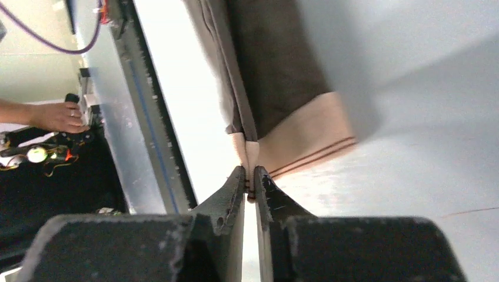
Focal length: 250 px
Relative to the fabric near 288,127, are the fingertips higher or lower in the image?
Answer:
lower
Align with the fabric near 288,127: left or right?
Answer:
right
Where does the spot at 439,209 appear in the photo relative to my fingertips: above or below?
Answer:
below
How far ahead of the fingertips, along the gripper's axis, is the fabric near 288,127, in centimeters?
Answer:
3
